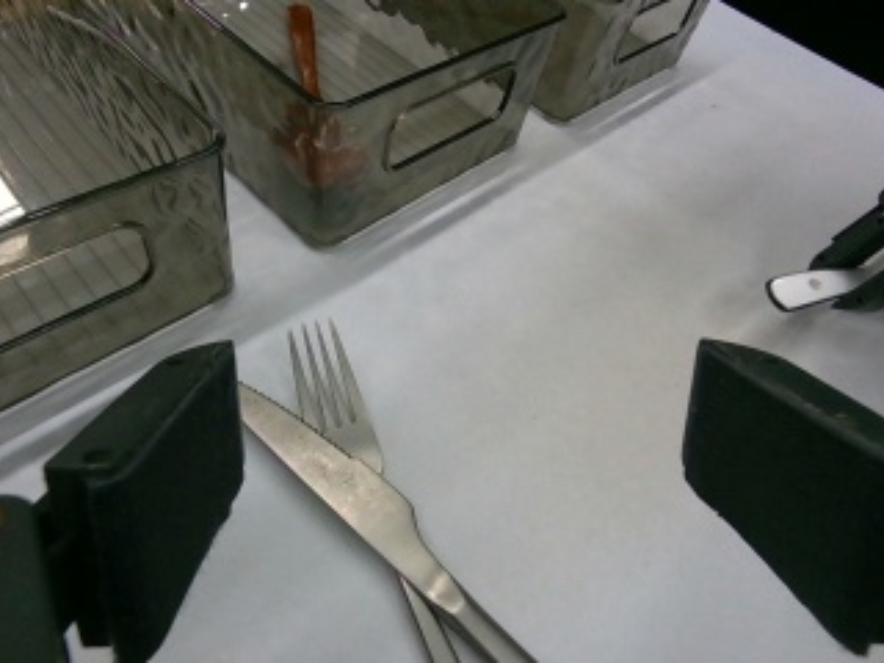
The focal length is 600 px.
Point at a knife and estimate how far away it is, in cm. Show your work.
Location: (349, 487)
Endpoints: (368, 541), (406, 501)
Apparent size = sqrt((406 - 368)^2 + (541 - 501)^2) = 55 px
Physical size: about 1.9 cm
Distance from the camera = focal length * physical size / apparent size = 600 * 1.9 / 55 = 20.7 cm
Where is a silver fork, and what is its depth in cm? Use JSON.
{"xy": [332, 410], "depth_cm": 23.0}
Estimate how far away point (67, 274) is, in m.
0.243
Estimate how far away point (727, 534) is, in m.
0.226
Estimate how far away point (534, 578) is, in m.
0.205
